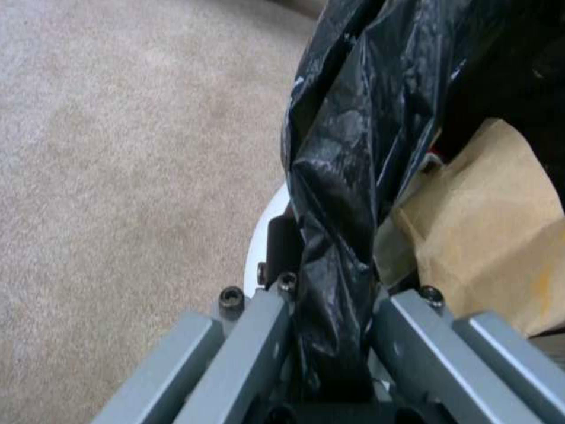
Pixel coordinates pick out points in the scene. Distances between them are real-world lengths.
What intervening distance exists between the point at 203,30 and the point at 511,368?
89.5cm

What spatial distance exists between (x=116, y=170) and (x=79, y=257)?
14.4cm

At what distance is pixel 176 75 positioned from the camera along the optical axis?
708 millimetres

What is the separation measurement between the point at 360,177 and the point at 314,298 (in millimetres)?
33

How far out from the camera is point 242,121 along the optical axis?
0.69m

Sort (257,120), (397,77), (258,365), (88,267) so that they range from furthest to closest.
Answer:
(257,120) → (88,267) → (397,77) → (258,365)

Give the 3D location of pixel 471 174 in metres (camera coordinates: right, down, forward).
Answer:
(0.092, -0.014, 0.140)

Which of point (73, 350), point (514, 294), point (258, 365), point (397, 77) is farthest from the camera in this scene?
point (73, 350)

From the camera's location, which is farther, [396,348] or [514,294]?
[514,294]

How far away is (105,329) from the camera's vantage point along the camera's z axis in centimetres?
42.6

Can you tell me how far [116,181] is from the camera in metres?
0.54

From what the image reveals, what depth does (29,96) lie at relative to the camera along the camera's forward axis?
1.891ft

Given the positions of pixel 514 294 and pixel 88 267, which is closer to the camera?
pixel 514 294

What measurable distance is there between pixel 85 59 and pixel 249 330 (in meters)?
0.78

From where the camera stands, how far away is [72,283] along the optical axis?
443mm

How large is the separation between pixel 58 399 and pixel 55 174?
297 mm

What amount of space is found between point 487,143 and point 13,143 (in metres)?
0.70

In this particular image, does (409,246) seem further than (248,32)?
No

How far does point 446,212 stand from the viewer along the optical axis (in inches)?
5.47

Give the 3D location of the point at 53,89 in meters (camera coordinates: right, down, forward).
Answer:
(-0.478, -0.192, 0.600)

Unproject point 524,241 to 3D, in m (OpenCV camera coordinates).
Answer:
(0.107, 0.010, 0.126)

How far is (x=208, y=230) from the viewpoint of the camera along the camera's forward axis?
54.1cm

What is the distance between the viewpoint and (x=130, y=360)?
1.365 ft
